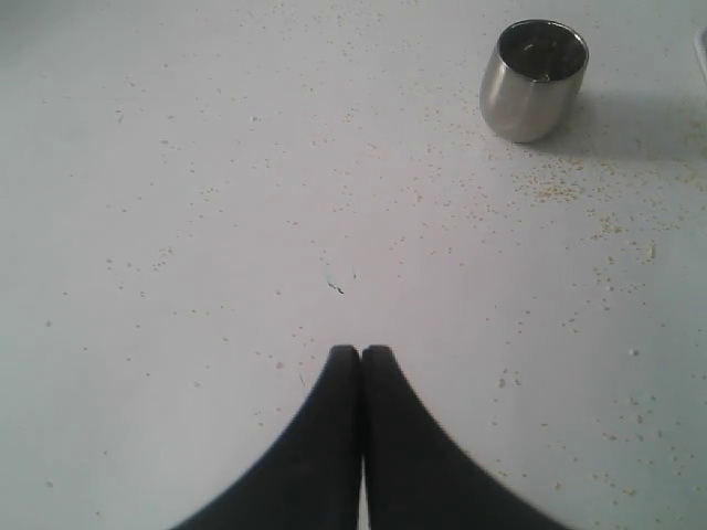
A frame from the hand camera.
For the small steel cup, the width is 6.9 cm.
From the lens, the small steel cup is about 44.8 cm away.
